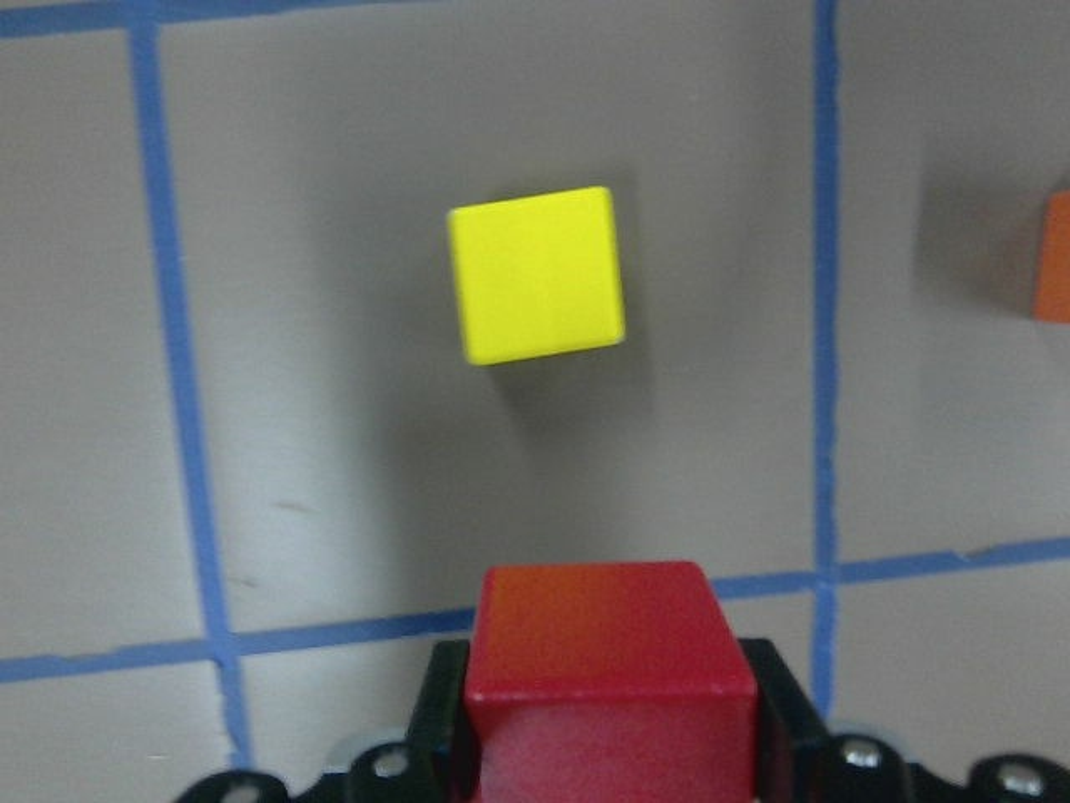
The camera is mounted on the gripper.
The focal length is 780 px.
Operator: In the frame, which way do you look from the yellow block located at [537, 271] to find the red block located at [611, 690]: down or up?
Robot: down
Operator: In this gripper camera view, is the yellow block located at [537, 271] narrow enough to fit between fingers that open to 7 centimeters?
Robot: yes
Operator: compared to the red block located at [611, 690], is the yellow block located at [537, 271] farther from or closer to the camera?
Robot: farther
